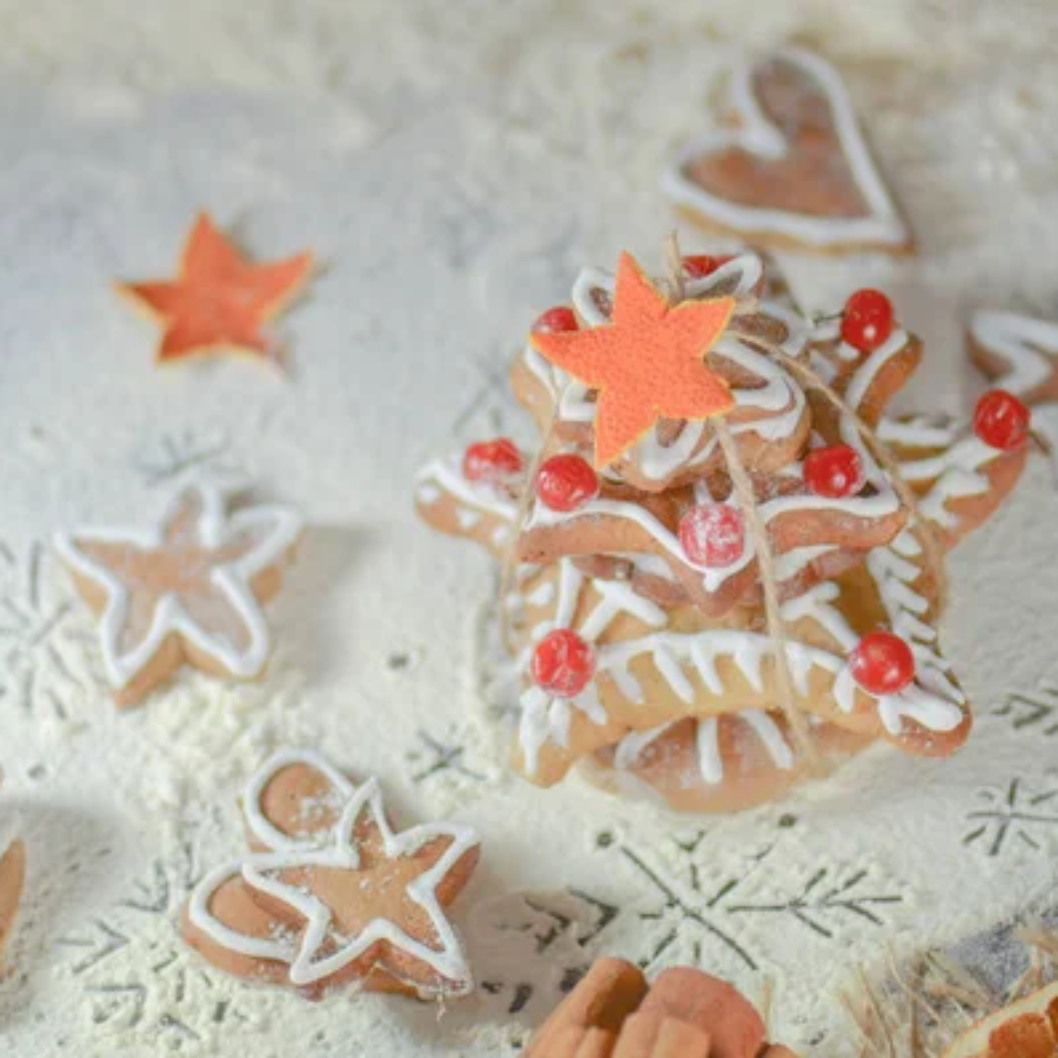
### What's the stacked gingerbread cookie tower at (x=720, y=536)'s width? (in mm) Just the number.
130

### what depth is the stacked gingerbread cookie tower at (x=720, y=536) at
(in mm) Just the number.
652

